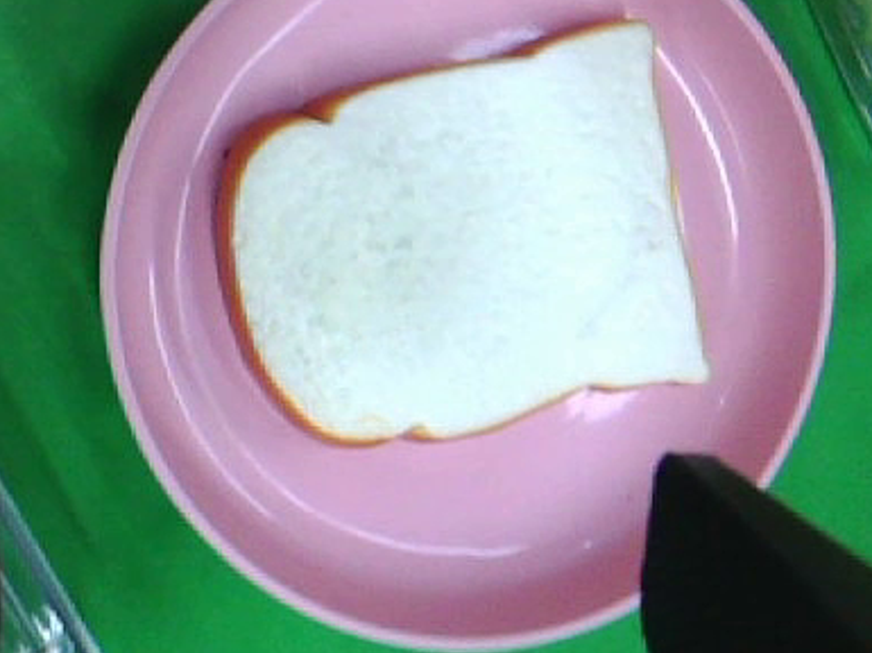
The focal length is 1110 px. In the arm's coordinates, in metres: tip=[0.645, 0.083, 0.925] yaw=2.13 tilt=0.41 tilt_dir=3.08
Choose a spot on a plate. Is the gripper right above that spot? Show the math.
Plate: at (485, 543)
Spot straight below the gripper: (139, 346)
Gap right in the picture ≈ 0.103 m
Gap up in the picture ≈ -0.060 m
Picture right, in the arm's axes = (cos(yaw), sin(yaw)) = (cos(2.13), sin(2.13)) = (-0.531, 0.848)
Picture up, in the arm's axes = (-sin(yaw), cos(yaw)) = (-0.848, -0.531)
Move = gap right × picture right + gap up × picture up = 0.103 × (-0.531, 0.848) + (-0.060) × (-0.848, -0.531) = (-0.004, 0.119) m
Goal = tip + move = (0.645, 0.083) + (-0.004, 0.119) = (0.641, 0.202) m
Length of the move = √((-0.004)² + 0.119²) = 0.119 m
Lined up (within 0.02 m)? 0.119 ≥ 0.02, so no
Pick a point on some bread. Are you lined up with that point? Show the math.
Bread: at (449, 239)
Spot straight below the gripper: (139, 346)
Gap right in the picture ≈ 0.081 m
Gap up in the picture ≈ 0.028 m
Picture right, in the arm's axes = (cos(yaw), sin(yaw)) = (cos(2.13), sin(2.13)) = (-0.531, 0.848)
Picture up, in the arm's axes = (-sin(yaw), cos(yaw)) = (-0.848, -0.531)
Move = gap right × picture right + gap up × picture up = 0.081 × (-0.531, 0.848) + 0.028 × (-0.848, -0.531) = (-0.067, 0.054) m
Goal = tip + move = (0.645, 0.083) + (-0.067, 0.054) = (0.578, 0.137) m
Length of the move = √((-0.067)² + 0.054²) = 0.086 m
Lined up (within 0.02 m)? 0.086 ≥ 0.02, so no
